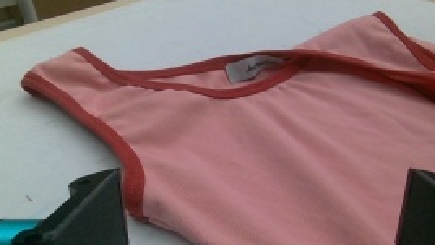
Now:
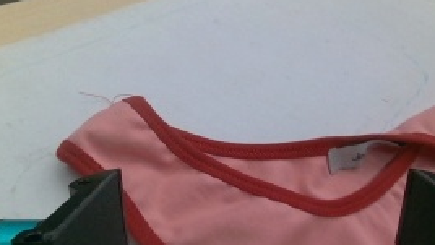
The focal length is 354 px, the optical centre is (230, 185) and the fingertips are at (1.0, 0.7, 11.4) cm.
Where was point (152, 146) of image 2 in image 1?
[89, 72]
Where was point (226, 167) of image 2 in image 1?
[145, 81]
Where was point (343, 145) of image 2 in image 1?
[235, 60]
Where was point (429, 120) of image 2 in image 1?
[308, 43]
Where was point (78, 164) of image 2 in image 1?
[36, 84]
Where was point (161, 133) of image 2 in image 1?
[97, 65]
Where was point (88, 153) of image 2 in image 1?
[43, 77]
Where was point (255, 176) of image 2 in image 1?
[167, 82]
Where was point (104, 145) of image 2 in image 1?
[54, 72]
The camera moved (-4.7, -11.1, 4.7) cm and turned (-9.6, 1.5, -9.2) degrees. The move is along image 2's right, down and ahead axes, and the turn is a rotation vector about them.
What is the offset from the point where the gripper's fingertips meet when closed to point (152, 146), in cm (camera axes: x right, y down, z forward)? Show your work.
Match in image 1: (89, 72)
Lens distortion: small
Without the rotation = (89, 72) rotated by (9.6, -1.5, 9.2) degrees = (93, -24)
Parallax in y = -24 - 146 = -170 px
Pixels from centre = -24 - 185 = -209 px
Depth = (focal length * move down - pixels from centre * move ahead) / parallax = (354 * (-11.1) - (-209) * 4.7) / (-170) = (-3929.4 - (-982.3)) / (-170) = -2947.1 / (-170) = 17.3 cm
Right of the camera = (x - centre x) * depth / focal length = (152 - 230) * 17.3 / 354 = -3.8 cm
Down from the camera = (y - centre y) * depth / focal length = (146 - 185) * 17.3 / 354 = -1.9 cm
From the fingertips = (right, down, depth) - fingertips = (-3.8, -1.9, 17.3) - (1.0, 0.7, 11.4) = (-4.8, -2.6, 5.9) cm
Between the fingers? no
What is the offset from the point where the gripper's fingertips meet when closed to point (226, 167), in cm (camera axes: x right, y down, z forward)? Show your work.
Match in image 1: (145, 81)
Lens distortion: small
Without the rotation = (145, 81) rotated by (9.6, -1.5, 9.2) degrees = (153, -3)
Parallax in y = -3 - 167 = -170 px
Pixels from centre = -3 - 185 = -188 px
Depth = (focal length * move down - pixels from centre * move ahead) / parallax = (354 * (-11.1) - (-188) * 4.7) / (-170) = (-3929.4 - (-883.6)) / (-170) = -3045.8 / (-170) = 17.9 cm
Right of the camera = (x - centre x) * depth / focal length = (226 - 230) * 17.9 / 354 = -0.2 cm
Down from the camera = (y - centre y) * depth / focal length = (167 - 185) * 17.9 / 354 = -0.9 cm
From the fingertips = (right, down, depth) - fingertips = (-0.2, -0.9, 17.9) - (1.0, 0.7, 11.4) = (-1.2, -1.6, 6.5) cm
Between the fingers? no
